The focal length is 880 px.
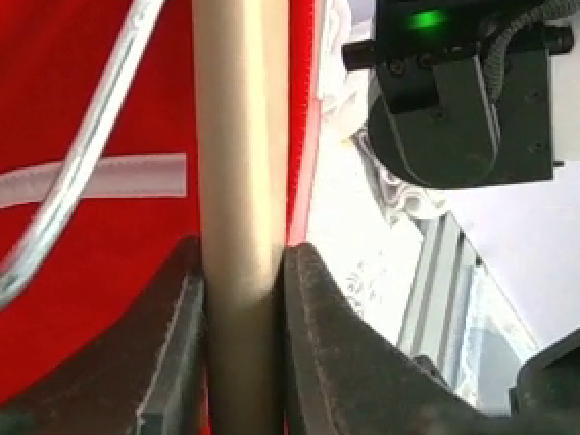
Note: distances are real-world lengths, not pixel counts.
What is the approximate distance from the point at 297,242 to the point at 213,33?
0.122 feet

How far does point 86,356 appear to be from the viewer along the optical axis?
94 millimetres

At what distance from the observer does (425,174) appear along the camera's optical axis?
311mm

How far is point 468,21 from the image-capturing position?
0.29 metres

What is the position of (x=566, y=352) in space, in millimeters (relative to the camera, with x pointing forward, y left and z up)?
(475, -145, -70)

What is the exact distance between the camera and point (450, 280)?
0.74 meters

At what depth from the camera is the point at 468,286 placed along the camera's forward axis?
0.77m

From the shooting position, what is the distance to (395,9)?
0.31 m

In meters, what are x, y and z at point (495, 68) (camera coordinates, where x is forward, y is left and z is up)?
(0.286, -0.067, 0.049)

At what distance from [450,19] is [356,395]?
233mm

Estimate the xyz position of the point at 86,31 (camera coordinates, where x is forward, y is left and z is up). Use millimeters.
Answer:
(149, 35, 32)

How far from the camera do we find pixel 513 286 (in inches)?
32.51

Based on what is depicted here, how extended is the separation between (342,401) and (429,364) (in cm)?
55.6

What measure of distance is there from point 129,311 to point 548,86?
22.4 cm

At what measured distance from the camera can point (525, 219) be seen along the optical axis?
79.1 cm

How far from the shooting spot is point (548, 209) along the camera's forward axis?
0.78 m
